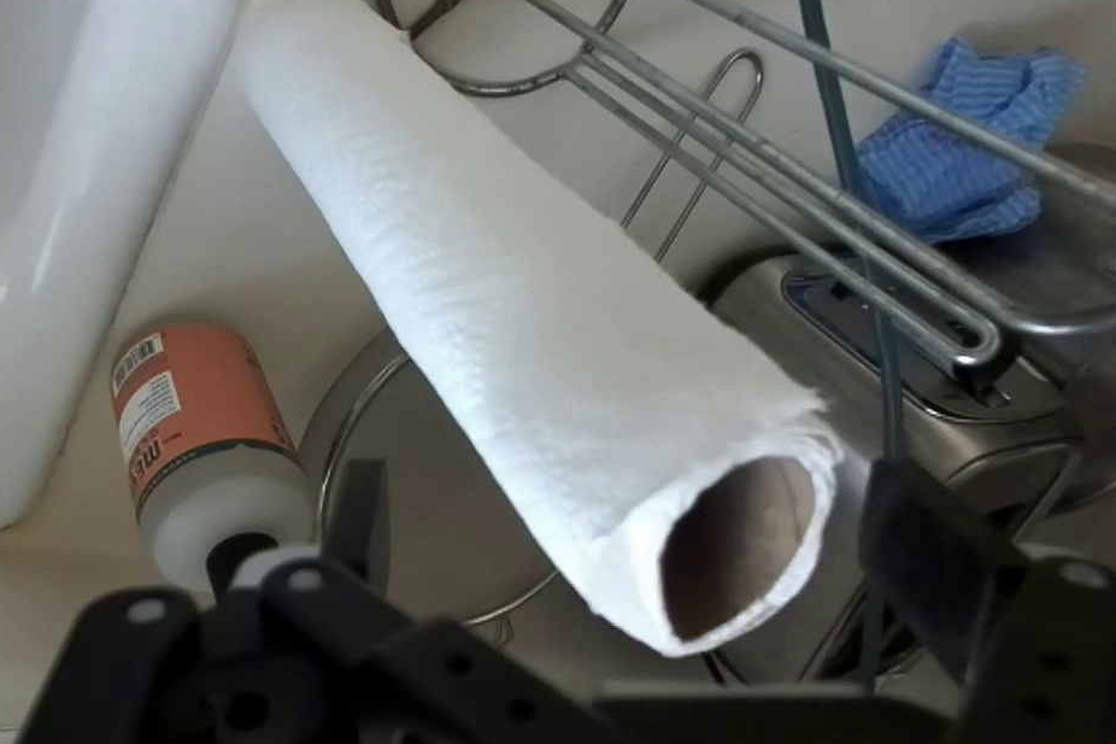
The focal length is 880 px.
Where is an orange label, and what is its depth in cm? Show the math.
Position in the image: (197, 409)
Edges: (120, 431), (263, 377)
Size in the image = sqrt((263 - 120)^2 + (431 - 377)^2) = 153 px
Actual size ≈ 6.1 cm
Depth = focal length * actual size / size in the image = 880 * 6.1 / 153 = 35.1 cm
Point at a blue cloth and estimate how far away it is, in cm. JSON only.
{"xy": [952, 192], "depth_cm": 51.6}
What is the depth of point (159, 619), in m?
0.10
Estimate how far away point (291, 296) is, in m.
0.42
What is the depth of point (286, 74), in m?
0.30
